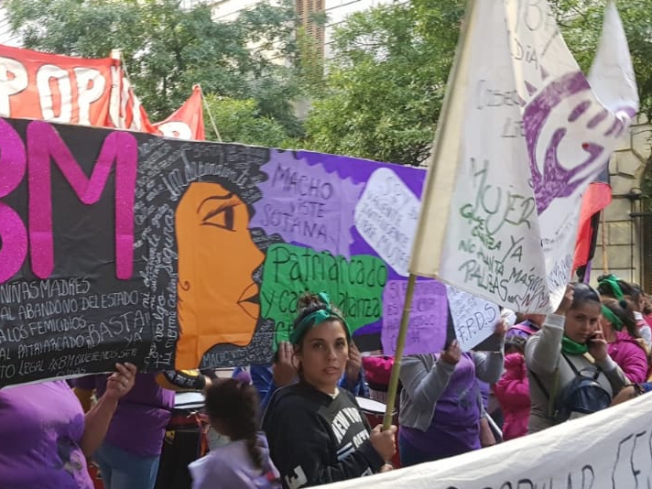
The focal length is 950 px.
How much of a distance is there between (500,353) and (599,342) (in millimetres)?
661

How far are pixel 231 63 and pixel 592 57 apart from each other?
10.7 meters

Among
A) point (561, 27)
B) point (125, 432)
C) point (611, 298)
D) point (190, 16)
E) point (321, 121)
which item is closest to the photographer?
point (125, 432)

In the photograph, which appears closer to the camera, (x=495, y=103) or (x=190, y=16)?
(x=495, y=103)

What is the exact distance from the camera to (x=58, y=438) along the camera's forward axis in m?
3.24

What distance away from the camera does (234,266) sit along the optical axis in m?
3.86

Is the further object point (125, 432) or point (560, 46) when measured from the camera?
point (125, 432)

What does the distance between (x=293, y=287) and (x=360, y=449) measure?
1098 mm

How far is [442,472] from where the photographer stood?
243 cm

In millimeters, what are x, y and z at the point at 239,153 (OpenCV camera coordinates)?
(-353, -371, 3873)

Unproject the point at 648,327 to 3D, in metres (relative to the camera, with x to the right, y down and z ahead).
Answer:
(2.69, 0.69, 8.03)

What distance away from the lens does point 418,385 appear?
4842 mm

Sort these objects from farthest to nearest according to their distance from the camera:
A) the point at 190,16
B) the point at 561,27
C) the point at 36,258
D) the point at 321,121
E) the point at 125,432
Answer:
the point at 190,16 > the point at 321,121 > the point at 561,27 > the point at 125,432 > the point at 36,258

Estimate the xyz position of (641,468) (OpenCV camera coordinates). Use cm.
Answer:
(102, 73, 313)

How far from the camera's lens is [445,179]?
127 inches

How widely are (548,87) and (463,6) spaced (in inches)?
404

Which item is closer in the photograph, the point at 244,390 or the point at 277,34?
the point at 244,390

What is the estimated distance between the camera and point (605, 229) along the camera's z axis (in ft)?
60.6

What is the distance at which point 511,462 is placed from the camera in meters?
2.63

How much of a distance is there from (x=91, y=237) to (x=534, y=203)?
1.56m

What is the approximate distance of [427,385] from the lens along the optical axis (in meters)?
4.63

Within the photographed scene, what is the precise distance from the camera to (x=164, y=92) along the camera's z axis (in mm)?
20882

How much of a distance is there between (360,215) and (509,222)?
3.99 feet
